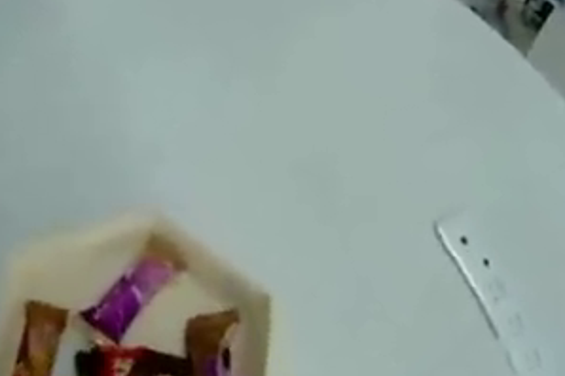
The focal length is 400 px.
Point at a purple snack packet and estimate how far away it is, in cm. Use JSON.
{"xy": [160, 263], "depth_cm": 29.7}
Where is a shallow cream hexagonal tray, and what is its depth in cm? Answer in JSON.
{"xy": [67, 268], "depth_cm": 29.4}
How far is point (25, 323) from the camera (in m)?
0.262
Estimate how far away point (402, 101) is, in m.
0.474
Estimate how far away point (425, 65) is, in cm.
53.9
